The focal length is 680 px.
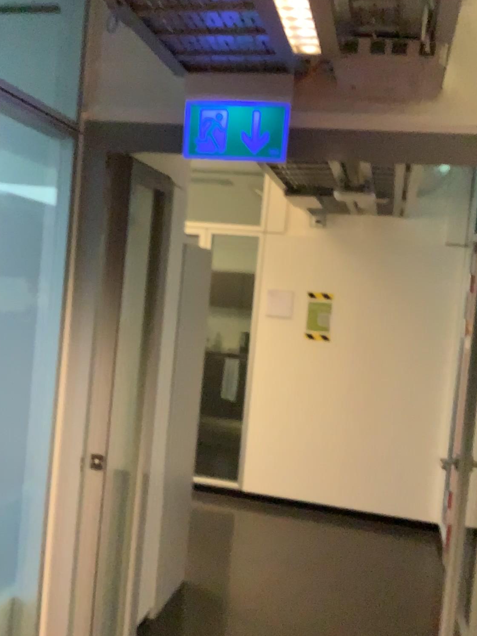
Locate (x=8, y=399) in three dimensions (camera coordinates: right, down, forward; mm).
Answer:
(-726, 257, 2147)

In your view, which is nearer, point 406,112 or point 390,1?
point 390,1

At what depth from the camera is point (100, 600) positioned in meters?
2.54

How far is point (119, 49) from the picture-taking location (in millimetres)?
2136

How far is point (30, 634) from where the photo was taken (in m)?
2.25

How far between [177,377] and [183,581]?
120 cm

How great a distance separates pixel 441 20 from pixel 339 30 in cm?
22

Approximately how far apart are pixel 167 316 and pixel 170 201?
53 centimetres

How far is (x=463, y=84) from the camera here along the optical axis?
6.35 ft

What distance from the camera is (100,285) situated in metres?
2.33

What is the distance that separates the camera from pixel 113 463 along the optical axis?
8.50 feet

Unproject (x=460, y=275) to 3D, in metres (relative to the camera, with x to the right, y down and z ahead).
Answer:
(1.55, -0.30, 4.82)

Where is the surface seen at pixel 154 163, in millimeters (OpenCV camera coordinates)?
(-355, -654, 2890)

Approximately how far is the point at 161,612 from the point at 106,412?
1467 millimetres

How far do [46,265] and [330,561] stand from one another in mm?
3014

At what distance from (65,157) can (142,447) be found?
1165 millimetres

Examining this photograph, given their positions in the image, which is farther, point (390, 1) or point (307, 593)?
point (307, 593)

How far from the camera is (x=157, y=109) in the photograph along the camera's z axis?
2121 millimetres

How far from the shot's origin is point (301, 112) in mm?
2010

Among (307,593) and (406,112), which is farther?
(307,593)

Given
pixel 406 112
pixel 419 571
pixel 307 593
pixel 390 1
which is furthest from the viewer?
pixel 419 571

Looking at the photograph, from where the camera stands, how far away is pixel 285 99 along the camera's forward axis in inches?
78.6

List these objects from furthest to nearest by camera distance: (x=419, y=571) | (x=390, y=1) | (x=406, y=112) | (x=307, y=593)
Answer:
(x=419, y=571) > (x=307, y=593) > (x=406, y=112) > (x=390, y=1)
